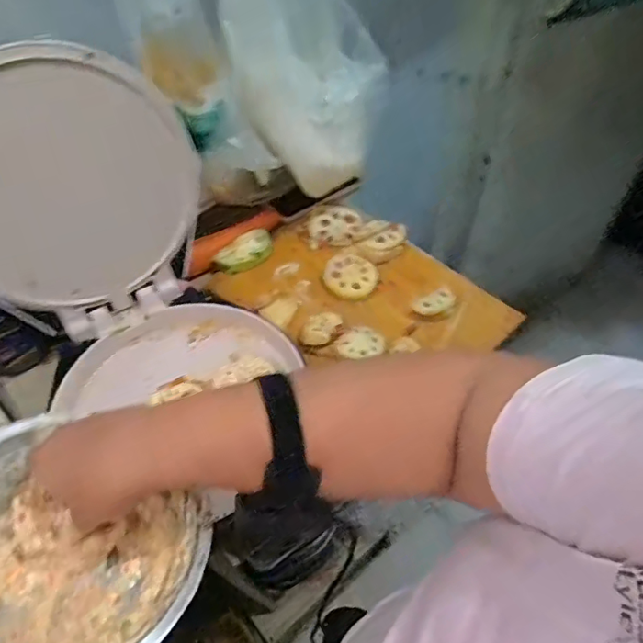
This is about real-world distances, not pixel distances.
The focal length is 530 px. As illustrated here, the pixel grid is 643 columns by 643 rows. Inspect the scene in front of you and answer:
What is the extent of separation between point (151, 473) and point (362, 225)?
523 mm

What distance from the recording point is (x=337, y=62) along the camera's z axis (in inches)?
24.87

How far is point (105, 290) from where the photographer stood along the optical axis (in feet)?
2.071

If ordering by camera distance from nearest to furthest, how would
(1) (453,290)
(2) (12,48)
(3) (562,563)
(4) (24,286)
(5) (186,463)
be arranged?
1. (3) (562,563)
2. (5) (186,463)
3. (2) (12,48)
4. (4) (24,286)
5. (1) (453,290)

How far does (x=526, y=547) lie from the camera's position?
0.974 ft

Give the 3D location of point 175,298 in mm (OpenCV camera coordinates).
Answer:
(-182, -29, 665)

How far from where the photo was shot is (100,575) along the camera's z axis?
1.388 feet

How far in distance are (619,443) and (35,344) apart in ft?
2.114

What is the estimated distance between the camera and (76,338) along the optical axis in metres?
0.620

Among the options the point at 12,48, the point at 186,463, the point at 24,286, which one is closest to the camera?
the point at 186,463

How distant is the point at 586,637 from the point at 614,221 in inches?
11.98

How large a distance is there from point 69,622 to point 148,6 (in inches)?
23.16

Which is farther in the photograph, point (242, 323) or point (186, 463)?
point (242, 323)

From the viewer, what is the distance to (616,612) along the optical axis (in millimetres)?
211

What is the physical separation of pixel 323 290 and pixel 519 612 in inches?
20.30

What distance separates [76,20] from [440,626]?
0.650m

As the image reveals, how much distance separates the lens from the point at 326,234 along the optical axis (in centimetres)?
76.4

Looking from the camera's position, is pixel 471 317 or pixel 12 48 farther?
pixel 471 317

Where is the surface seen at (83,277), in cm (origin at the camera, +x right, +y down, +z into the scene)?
(-27.6, -5.0, 61.4)

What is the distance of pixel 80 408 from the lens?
587 mm

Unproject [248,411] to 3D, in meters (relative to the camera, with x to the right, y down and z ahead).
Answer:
(-0.046, 0.057, 0.338)

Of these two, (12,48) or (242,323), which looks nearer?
(12,48)

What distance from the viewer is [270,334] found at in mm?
637
